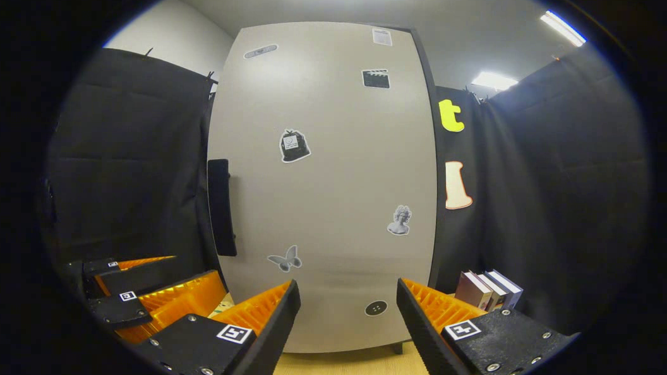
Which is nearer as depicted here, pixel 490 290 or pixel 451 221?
pixel 490 290

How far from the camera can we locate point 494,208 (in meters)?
0.787

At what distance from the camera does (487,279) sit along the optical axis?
1.165 ft

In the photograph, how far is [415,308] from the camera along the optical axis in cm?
9.1

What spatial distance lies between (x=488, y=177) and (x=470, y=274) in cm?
74.3

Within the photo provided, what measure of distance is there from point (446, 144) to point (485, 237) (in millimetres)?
636

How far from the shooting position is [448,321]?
0.068m

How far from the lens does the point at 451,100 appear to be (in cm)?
112.0

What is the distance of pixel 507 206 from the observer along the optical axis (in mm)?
718

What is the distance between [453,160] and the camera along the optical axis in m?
0.975

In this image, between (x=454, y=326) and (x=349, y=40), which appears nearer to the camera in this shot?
(x=454, y=326)

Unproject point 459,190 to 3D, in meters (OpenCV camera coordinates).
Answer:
(0.658, 0.013, 0.907)

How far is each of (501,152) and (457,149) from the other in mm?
280

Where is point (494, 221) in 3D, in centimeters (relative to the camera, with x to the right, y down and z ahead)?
(81.7, 19.5, 76.6)

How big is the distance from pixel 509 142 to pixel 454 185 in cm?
46.2

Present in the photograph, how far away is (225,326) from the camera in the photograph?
62mm

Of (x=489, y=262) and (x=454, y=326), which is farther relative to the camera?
(x=489, y=262)

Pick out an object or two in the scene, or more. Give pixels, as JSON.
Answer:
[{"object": "black vertical handle", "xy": [221, 206]}]
